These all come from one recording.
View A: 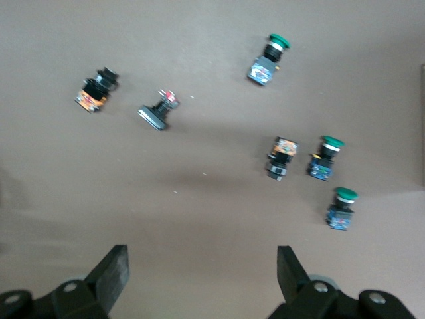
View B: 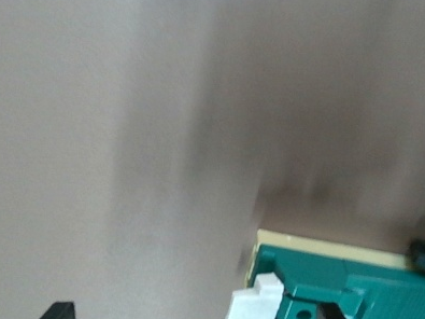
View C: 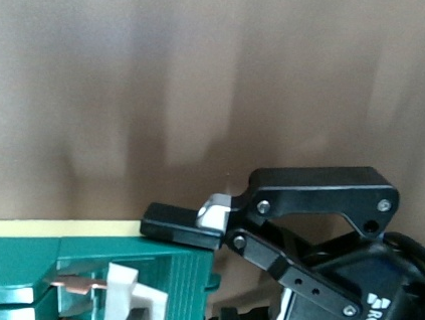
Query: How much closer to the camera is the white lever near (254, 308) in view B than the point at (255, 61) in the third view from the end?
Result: 19.2 centimeters.
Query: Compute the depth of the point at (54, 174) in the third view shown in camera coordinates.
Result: 16.7 centimeters.
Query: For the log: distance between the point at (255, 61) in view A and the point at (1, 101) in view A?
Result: 44.6 centimeters.
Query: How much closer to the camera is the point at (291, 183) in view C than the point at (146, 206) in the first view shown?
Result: 34.7 centimeters.
